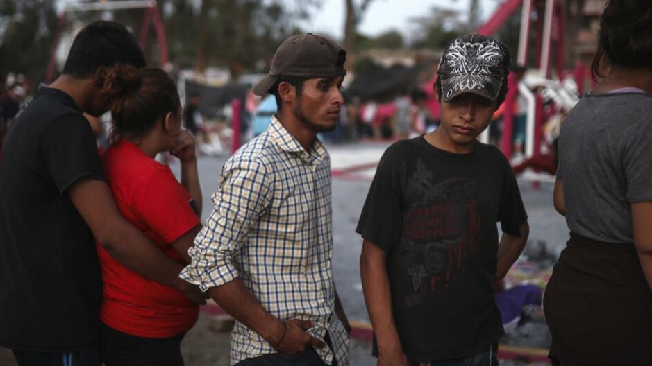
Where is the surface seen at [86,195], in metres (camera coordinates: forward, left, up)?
(2.37, 0.79, -0.04)

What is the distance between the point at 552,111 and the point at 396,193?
37.8ft

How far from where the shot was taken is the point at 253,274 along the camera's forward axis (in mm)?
2361

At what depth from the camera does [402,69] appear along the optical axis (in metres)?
31.7

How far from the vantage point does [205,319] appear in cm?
557

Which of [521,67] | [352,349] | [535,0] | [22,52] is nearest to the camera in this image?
[352,349]

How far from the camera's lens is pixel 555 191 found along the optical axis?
2472mm

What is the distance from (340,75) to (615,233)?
3.28 feet

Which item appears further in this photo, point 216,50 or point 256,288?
point 216,50

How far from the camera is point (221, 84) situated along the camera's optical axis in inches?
1372

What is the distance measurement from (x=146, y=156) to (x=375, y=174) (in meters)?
0.83

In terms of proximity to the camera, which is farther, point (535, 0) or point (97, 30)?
point (535, 0)

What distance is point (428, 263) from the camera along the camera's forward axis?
2.35m

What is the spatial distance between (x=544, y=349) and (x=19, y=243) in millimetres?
3488

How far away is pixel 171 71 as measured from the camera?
21.2 meters

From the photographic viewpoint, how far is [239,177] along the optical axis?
2249 mm

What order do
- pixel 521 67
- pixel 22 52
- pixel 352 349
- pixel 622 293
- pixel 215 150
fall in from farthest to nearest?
pixel 22 52, pixel 215 150, pixel 521 67, pixel 352 349, pixel 622 293

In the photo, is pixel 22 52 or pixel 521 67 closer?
pixel 521 67

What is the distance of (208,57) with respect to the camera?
1992 inches

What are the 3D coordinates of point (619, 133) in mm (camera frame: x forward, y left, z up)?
(1974, -790, 134)

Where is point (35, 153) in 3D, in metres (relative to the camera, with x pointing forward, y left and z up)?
(2.39, 0.97, 0.10)

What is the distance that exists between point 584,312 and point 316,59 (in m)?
1.14

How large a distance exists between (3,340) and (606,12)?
7.34 ft
